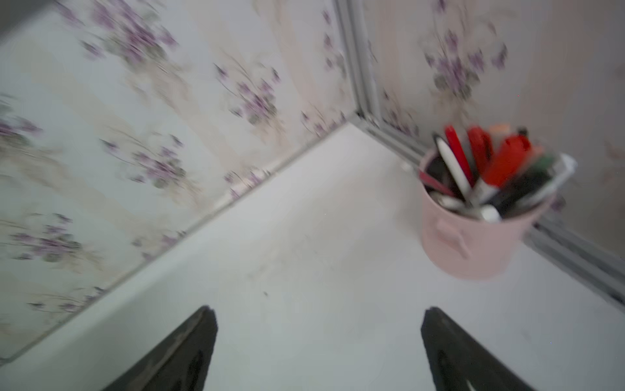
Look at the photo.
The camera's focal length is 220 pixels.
**When you look at this picture and think about how far things are from the camera, which would you say is nearer, the point at (242, 47) or the point at (172, 26)?**
the point at (172, 26)

**How much distance lies between the point at (301, 108) and the point at (242, 47), point to point? Roughly is fine.**
0.16 m

**I want to know how far the point at (480, 170) is from the camera. Roughly is fine.**
0.19 m

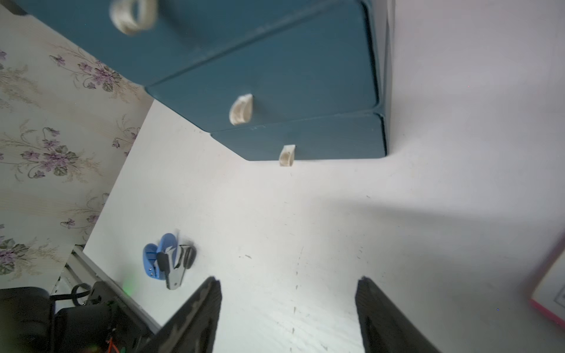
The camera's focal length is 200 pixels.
**When you look at this picture and think about how far things are from the camera, which would you say is nearer, the point at (380, 184) or the point at (143, 234)?**
the point at (380, 184)

**How much distance lies between the point at (193, 145) and the point at (486, 97), point to point? Roughly is fine.**
0.42 m

**I want to know how far the point at (254, 305) is from the camera. Roughly is fine.**
0.21 m

